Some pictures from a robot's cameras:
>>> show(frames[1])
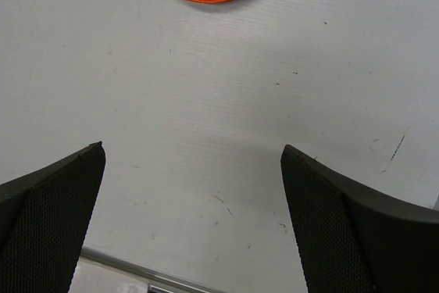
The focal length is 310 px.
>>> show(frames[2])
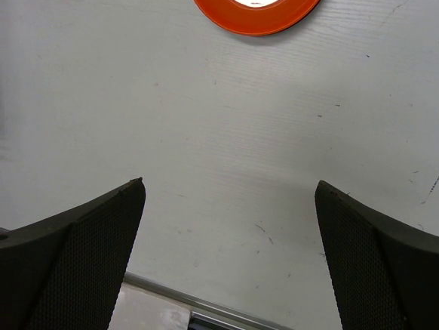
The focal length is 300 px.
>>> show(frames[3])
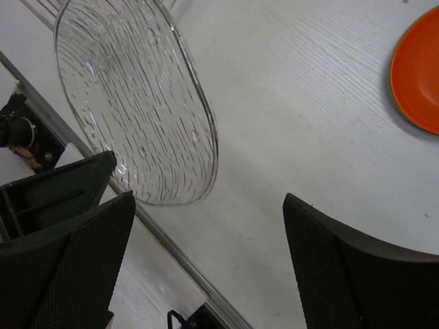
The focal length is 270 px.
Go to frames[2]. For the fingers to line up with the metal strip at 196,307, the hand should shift 2.5 inches left.
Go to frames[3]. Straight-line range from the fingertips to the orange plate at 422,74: 12.7 inches.
